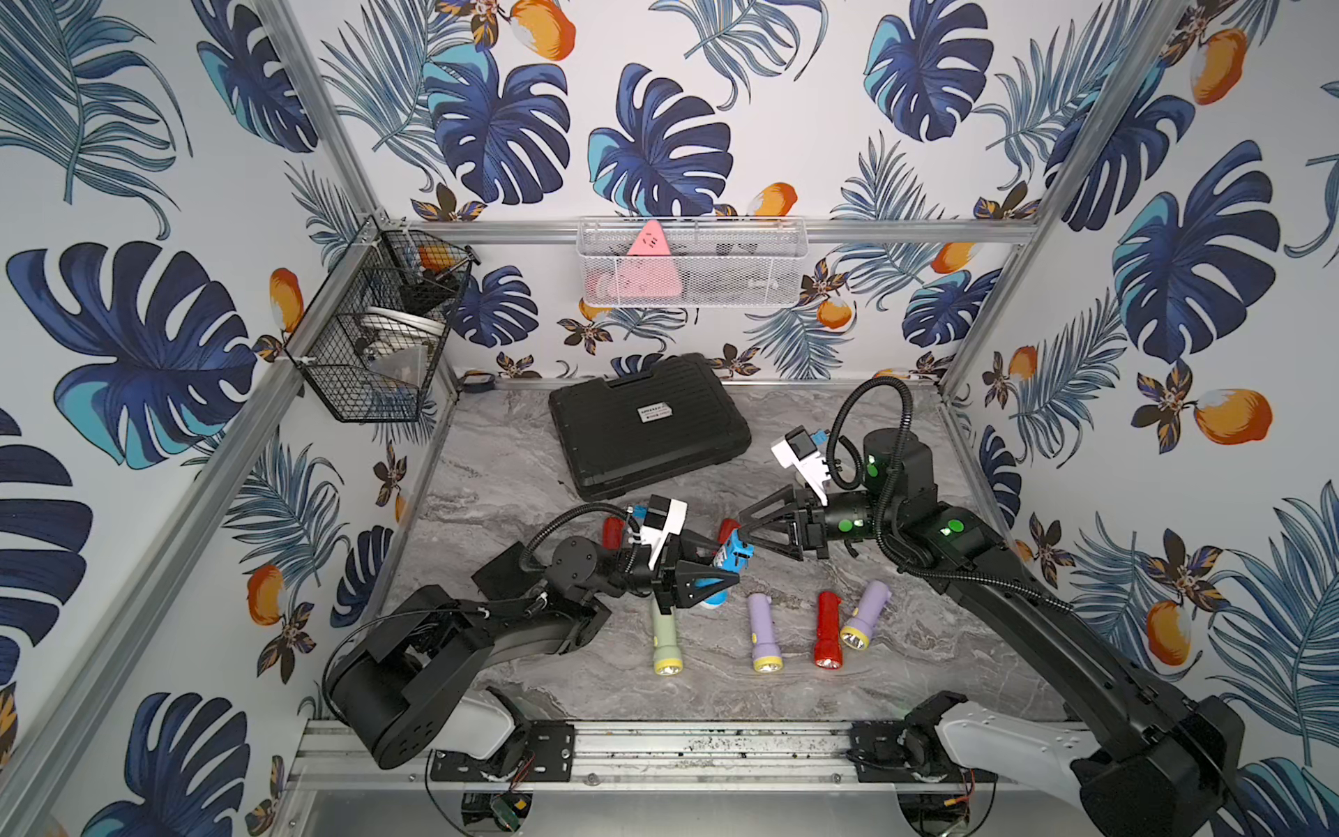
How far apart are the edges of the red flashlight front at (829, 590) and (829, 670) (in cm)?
12.7
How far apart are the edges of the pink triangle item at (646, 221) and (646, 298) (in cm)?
13.0
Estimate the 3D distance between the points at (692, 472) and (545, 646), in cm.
54.3
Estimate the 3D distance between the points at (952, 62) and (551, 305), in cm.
79.9
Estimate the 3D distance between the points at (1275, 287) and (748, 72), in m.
0.701
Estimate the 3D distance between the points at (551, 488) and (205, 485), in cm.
55.5
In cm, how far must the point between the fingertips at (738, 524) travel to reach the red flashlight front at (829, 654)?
32.6
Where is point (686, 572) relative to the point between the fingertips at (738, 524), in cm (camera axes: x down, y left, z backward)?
5.2, 6.7, 3.0
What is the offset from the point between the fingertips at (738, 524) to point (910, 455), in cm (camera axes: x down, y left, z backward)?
-9.0, -16.4, 11.4
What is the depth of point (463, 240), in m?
0.953
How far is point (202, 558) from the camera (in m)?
0.565
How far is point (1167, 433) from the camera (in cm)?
70.5
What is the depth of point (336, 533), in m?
0.863
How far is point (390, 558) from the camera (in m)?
1.011
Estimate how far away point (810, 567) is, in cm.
95.1
